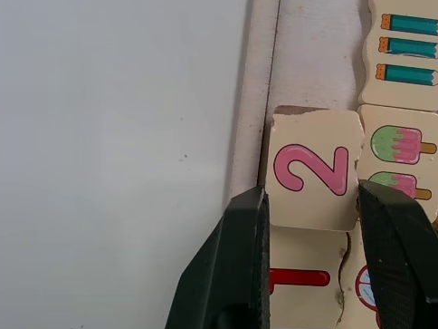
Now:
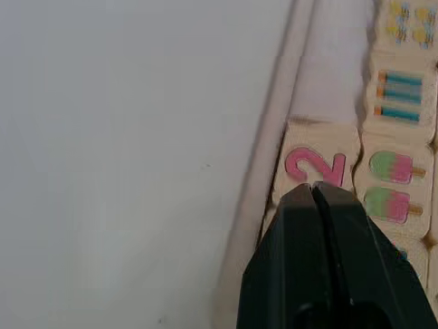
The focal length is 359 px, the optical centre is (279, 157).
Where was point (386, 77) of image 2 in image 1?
[392, 22]
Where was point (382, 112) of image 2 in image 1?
[386, 76]
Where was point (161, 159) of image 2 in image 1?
[125, 159]
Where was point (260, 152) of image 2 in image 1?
[240, 139]
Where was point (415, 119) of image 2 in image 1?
[428, 82]
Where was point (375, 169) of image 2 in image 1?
[377, 149]
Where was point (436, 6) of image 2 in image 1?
out of view
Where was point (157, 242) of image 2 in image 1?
[141, 254]
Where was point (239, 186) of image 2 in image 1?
[221, 182]
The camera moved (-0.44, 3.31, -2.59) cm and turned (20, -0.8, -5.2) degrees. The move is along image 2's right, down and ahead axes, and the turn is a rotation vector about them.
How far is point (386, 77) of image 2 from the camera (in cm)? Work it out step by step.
Same point in image 1: (392, 22)
Lens distortion: small
Without the rotation = (392, 22) rotated by (-20, 0.8, 5.2) degrees = (396, 163)
Parallax in y = 163 - 77 = 86 px
Pixels from centre = 163 - 157 = 6 px
Depth = (focal length × move down - pixels from centre × move ahead) / parallax = (359 × 3.31 - 6 × (-2.59)) / 86 = (1188.29 - (-15.54)) / 86 = 1203.83 / 86 = 14.0 cm
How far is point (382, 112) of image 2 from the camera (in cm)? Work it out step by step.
Same point in image 1: (386, 76)
Lens distortion: small
Without the rotation = (386, 76) rotated by (-20, 0.8, 5.2) degrees = (391, 213)
Parallax in y = 213 - 112 = 101 px
Pixels from centre = 213 - 157 = 56 px
Depth = (focal length × move down - pixels from centre × move ahead) / parallax = (359 × 3.31 - 56 × (-2.59)) / 101 = (1188.29 - (-145.04)) / 101 = 1333.33 / 101 = 13.2 cm
